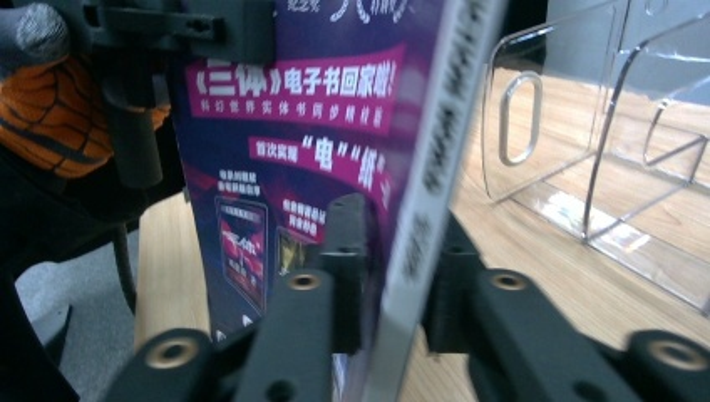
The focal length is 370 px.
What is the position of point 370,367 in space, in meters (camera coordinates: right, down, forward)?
(0.004, 0.036, 0.077)

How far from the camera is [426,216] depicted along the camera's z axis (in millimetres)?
82

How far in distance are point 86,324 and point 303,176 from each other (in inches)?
57.95

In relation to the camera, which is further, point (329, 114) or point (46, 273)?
point (46, 273)

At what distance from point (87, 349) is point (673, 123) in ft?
4.944

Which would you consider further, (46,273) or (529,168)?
(46,273)

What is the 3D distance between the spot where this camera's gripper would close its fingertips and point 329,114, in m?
0.054

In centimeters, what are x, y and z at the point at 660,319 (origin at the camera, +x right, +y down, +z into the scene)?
(18.4, 7.1, 21.7)

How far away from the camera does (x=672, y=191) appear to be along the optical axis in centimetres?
29.6

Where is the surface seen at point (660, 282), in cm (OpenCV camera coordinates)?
(20.0, 5.3, 23.6)

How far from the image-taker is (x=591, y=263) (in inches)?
10.19

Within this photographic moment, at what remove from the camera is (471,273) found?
74mm

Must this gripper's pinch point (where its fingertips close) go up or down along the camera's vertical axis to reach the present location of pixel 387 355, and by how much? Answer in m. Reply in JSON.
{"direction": "down", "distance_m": 0.026}

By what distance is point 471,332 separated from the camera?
0.071 metres

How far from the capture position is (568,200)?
0.316 m

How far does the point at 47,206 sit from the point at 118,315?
1.237 m

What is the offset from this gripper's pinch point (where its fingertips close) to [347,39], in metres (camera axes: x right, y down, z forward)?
(-0.011, -0.064, 0.017)

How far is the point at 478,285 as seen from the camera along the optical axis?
0.229 ft

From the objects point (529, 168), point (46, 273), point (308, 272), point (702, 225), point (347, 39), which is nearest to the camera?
point (308, 272)

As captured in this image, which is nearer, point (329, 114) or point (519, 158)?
point (329, 114)

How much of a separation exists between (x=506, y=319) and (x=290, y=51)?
0.128 metres

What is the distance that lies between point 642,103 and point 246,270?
260 mm

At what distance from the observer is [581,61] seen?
29.6cm

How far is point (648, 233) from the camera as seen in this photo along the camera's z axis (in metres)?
0.268

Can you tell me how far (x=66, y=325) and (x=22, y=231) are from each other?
1349 millimetres

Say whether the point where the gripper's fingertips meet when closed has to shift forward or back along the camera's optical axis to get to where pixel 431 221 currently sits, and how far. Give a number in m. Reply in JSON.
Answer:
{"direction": "back", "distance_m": 0.030}

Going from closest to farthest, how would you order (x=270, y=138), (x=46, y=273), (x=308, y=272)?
(x=308, y=272) < (x=270, y=138) < (x=46, y=273)
